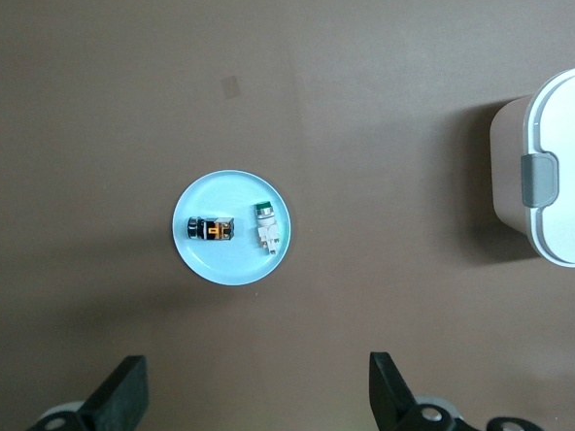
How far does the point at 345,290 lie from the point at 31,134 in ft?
1.81

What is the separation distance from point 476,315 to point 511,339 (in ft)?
0.26

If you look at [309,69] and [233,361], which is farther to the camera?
[233,361]

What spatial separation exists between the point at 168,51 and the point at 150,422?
631 millimetres

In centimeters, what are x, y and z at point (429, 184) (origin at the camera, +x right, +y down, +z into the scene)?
(22.4, -4.8, 59.4)

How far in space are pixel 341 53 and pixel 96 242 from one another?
0.48 metres

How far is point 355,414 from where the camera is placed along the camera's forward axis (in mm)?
669

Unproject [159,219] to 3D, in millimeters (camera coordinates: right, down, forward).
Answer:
(-204, 7, 599)

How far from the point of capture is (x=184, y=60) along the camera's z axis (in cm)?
55.5

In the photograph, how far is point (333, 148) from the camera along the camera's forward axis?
0.58 meters

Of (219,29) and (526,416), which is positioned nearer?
(219,29)

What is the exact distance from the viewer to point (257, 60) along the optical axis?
1.827 ft

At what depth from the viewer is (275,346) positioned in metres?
0.64

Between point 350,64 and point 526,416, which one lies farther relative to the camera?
point 526,416

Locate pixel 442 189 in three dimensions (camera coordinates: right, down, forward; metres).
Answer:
(0.245, -0.041, 0.596)

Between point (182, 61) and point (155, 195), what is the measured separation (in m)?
0.21

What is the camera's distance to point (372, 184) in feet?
1.95

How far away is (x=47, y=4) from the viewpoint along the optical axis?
21.19 inches

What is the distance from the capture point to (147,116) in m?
0.57

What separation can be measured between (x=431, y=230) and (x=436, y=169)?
0.323 ft

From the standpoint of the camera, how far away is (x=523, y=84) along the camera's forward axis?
568 millimetres
